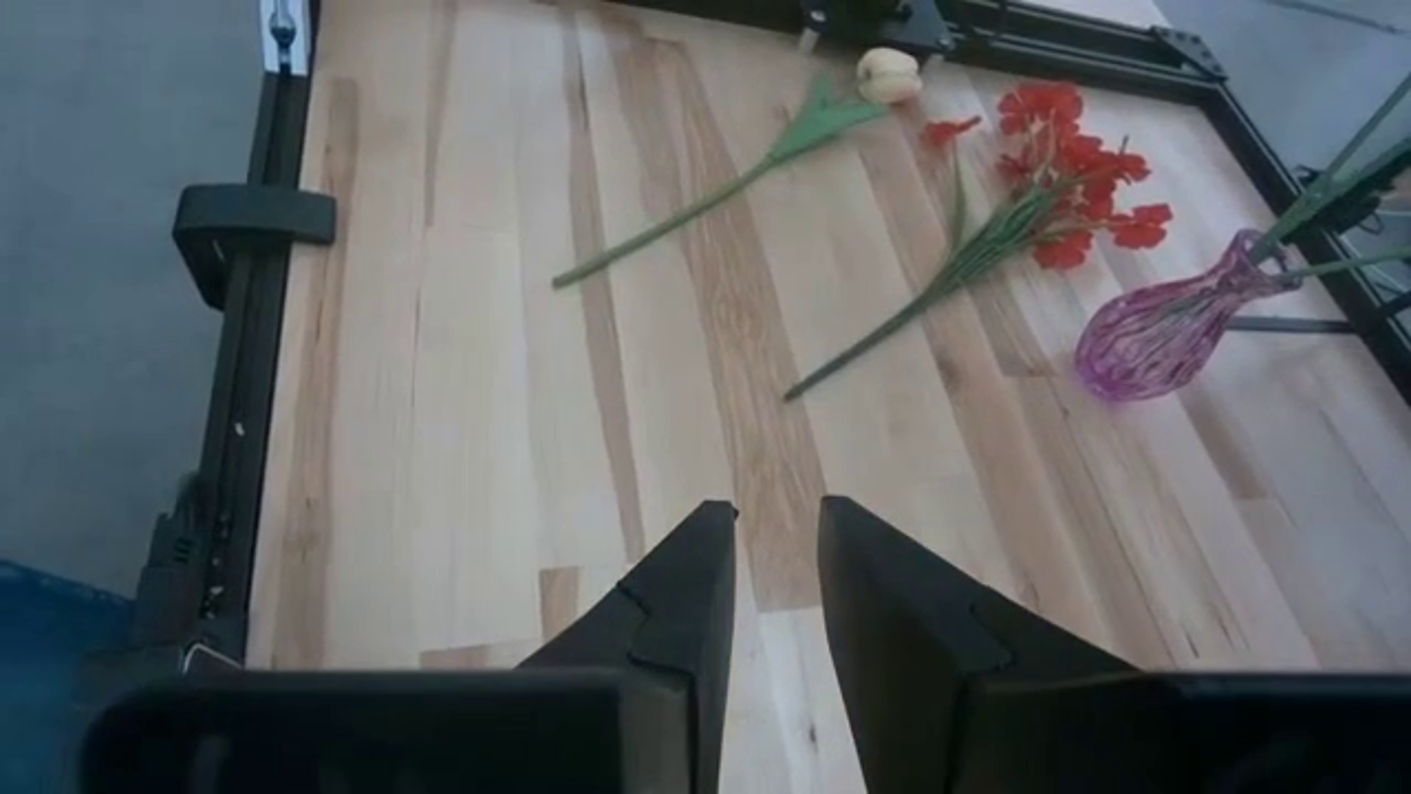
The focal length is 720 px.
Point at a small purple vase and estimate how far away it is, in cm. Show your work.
Pixel: (1154, 331)
Opposite edges: (1153, 286), (1210, 353)
Size in pixels = sqrt((1210 - 1153)**2 + (353 - 286)**2) = 88 px
Real size ~ 4.6 cm
Distance = focal length * real size / size in pixels = 720 * 4.6 / 88 = 37.6 cm
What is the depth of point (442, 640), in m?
0.26
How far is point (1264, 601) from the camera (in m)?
0.38
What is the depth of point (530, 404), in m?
0.31
